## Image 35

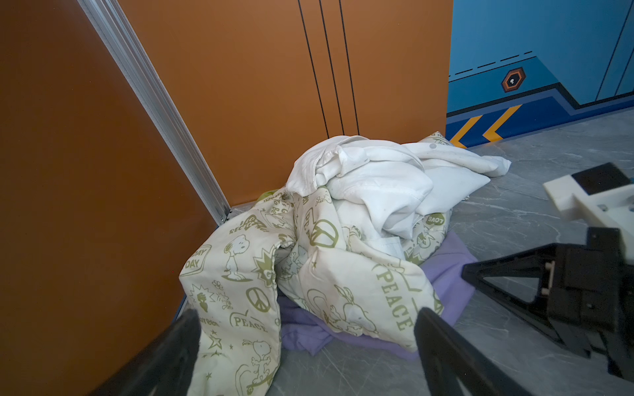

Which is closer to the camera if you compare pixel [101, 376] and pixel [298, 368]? Pixel [298, 368]
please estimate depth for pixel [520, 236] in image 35 About 32.8 cm
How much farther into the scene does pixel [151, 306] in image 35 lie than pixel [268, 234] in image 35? About 16.6 cm
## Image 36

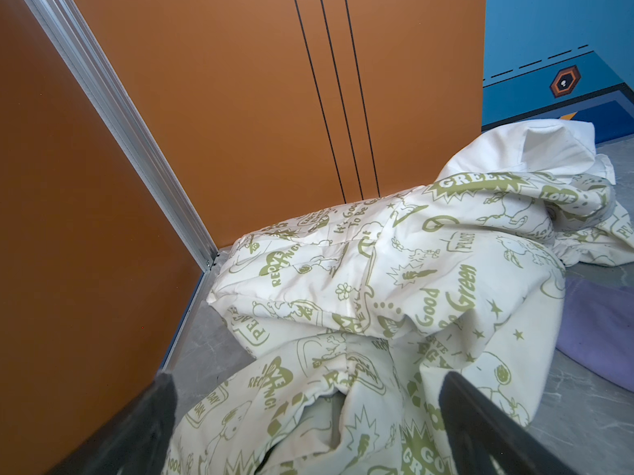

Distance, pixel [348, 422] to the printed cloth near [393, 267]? About 11.3 cm
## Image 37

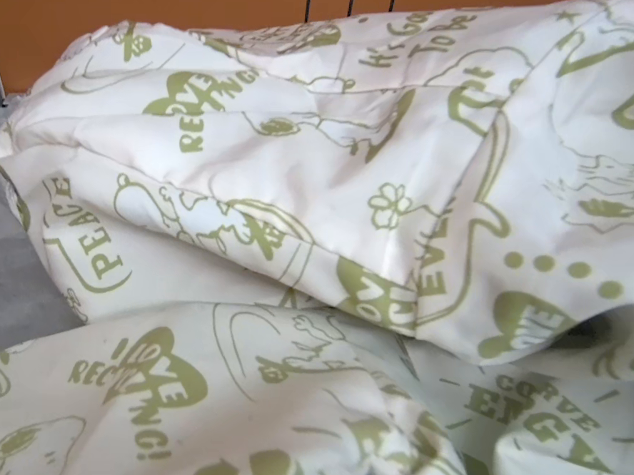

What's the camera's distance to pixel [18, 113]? About 17.7 cm
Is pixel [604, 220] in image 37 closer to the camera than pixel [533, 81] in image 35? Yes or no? Yes
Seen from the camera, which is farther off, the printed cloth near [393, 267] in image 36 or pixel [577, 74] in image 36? Pixel [577, 74] in image 36
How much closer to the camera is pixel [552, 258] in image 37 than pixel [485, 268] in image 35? 9.3 cm
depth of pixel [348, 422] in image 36 About 15.1 cm
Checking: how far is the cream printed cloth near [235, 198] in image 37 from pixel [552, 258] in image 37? About 8.6 cm
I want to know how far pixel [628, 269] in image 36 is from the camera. About 31.6 cm
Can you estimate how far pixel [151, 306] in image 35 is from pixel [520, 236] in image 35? About 63.9 cm
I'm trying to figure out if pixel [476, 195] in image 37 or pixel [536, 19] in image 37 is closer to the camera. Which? Pixel [476, 195] in image 37
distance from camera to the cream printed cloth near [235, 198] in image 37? About 16.1 cm
